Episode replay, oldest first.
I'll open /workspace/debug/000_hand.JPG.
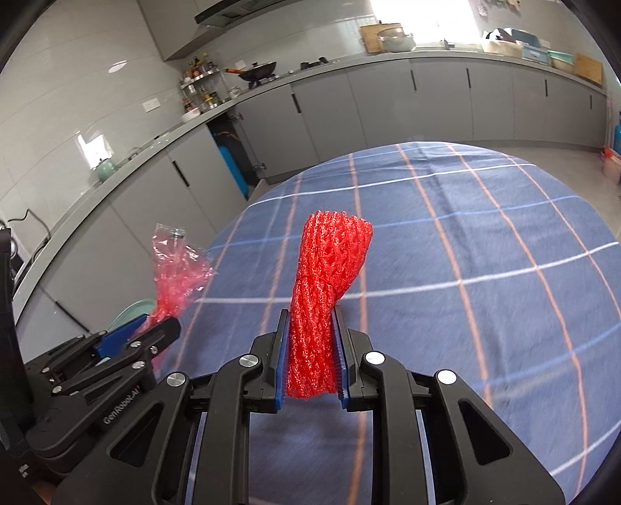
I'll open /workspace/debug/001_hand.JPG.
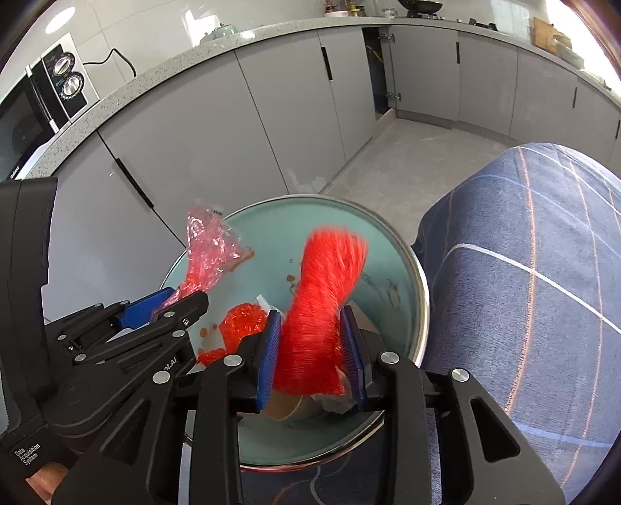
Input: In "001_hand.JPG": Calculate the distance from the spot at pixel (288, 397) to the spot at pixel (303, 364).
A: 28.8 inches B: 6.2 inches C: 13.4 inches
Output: B: 6.2 inches
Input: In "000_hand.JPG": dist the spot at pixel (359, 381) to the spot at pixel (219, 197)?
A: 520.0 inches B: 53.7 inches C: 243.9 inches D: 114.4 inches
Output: B: 53.7 inches
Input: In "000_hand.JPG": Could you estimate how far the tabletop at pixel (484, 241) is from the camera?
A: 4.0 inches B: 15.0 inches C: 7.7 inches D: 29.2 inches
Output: C: 7.7 inches
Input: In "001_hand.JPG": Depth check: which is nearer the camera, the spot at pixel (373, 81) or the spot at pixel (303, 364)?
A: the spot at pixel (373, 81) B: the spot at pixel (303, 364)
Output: B: the spot at pixel (303, 364)
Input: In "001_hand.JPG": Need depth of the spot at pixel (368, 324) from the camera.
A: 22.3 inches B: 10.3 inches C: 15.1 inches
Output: B: 10.3 inches
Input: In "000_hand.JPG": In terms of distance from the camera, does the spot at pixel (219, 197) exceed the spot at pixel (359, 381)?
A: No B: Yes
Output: B: Yes
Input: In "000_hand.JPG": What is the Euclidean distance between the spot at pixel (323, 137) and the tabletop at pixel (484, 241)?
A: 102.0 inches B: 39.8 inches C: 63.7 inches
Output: C: 63.7 inches
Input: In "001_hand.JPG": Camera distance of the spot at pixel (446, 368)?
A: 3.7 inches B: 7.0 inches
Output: A: 3.7 inches
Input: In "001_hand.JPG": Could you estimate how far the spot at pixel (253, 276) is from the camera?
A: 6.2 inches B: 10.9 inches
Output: B: 10.9 inches
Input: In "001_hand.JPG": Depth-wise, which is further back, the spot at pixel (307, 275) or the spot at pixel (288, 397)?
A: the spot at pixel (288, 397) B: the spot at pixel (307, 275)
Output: A: the spot at pixel (288, 397)
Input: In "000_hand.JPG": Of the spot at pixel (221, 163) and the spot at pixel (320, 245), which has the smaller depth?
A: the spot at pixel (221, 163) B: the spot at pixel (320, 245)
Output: B: the spot at pixel (320, 245)
